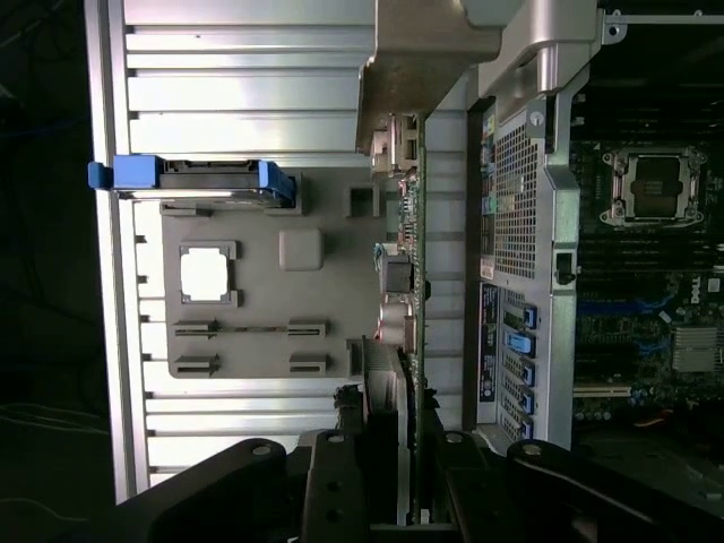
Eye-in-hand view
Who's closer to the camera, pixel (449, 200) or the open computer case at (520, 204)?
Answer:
open computer case at (520, 204)
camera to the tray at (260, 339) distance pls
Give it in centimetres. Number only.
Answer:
44.2
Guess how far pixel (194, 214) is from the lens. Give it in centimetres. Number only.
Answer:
39.6
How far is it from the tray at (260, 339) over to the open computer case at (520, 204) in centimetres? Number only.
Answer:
27.1
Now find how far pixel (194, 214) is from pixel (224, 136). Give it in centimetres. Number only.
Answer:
9.0
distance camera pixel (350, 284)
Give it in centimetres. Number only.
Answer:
44.2
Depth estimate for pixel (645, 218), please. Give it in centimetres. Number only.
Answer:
42.4
